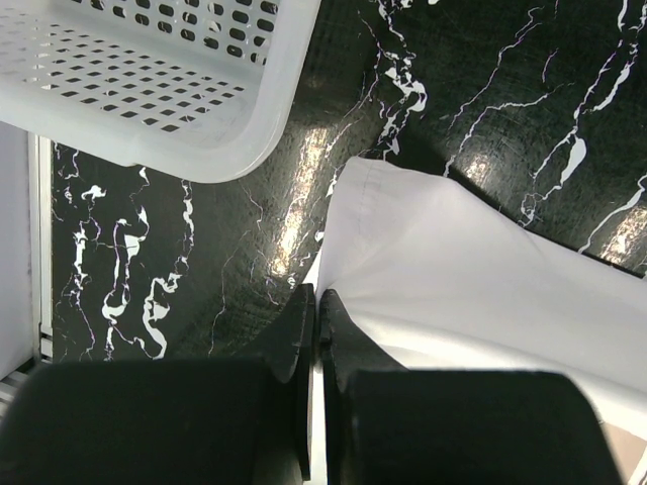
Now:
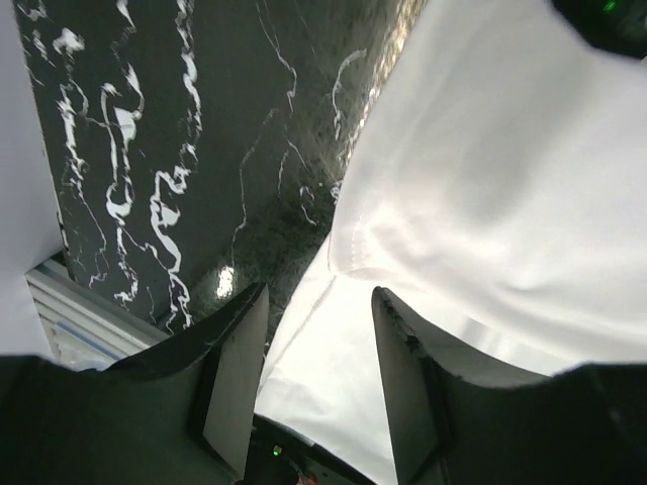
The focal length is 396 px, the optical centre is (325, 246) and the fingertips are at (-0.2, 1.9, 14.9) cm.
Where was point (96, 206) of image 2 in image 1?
[91, 311]
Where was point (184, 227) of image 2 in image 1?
[172, 319]
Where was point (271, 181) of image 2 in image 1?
[245, 277]
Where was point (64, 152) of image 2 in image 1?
[70, 269]
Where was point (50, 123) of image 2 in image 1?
[61, 248]
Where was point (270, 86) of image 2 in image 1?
[245, 216]
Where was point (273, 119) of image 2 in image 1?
[246, 237]
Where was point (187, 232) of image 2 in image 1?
[174, 323]
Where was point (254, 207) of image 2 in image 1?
[231, 297]
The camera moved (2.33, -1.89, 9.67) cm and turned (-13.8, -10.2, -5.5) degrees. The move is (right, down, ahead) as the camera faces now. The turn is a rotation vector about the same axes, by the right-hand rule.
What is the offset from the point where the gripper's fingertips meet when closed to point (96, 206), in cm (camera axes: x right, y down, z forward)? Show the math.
In image 1: (91, 311)
Lens distortion: small
With the camera's turn undone = (91, 311) rotated by (13.8, 10.2, 5.5) degrees = (178, 196)
Disparity in x = 178 - 96 = 82 px
Pixels from centre = 178 - 325 = -147 px
Depth = (focal length · move right - pixels from centre · move ahead) / disparity = (396 · 2.33 - (-147) · 9.67) / 82 = (922.68 - (-1421.49)) / 82 = 2344.17 / 82 = 28.6 cm
Right of the camera ≈ -16.8 cm
Down from the camera ≈ -2.9 cm
From the fingertips = (right, down, depth) - fingertips = (-16.8, -2.9, 28.6) - (-0.2, 1.9, 14.9) = (-16.6, -4.8, 13.7) cm
Between the fingers? no
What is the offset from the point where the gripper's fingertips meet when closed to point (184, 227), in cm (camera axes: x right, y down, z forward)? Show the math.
In image 1: (172, 319)
Lens distortion: small
With the camera's turn undone = (172, 319) rotated by (13.8, 10.2, 5.5) degrees = (249, 211)
Disparity in x = 249 - 184 = 65 px
Pixels from centre = 249 - 325 = -76 px
Depth = (focal length · move right - pixels from centre · move ahead) / disparity = (396 · 2.33 - (-76) · 9.67) / 65 = (922.68 - (-734.92)) / 65 = 1657.6 / 65 = 25.5 cm
Right of the camera = (x - centre x) · depth / focal length = (184 - 325) · 25.5 / 396 = -9.1 cm
Down from the camera = (y - centre y) · depth / focal length = (227 - 246) · 25.5 / 396 = -1.2 cm
From the fingertips = (right, down, depth) - fingertips = (-9.1, -1.2, 25.5) - (-0.2, 1.9, 14.9) = (-8.9, -3.1, 10.6) cm
Between the fingers? no
